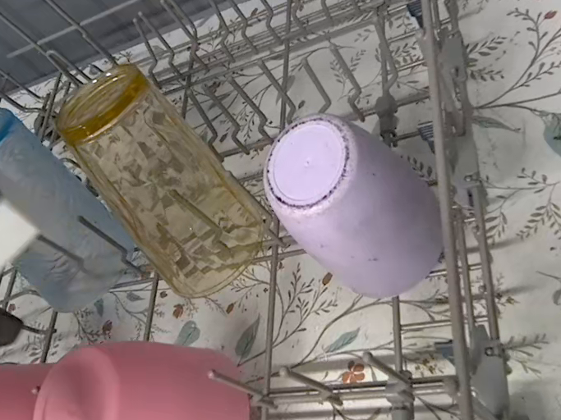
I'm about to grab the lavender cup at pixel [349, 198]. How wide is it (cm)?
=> 6.5 cm
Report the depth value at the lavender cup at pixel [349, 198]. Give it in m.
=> 0.255 m
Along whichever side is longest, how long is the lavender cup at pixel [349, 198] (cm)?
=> 11.2 cm
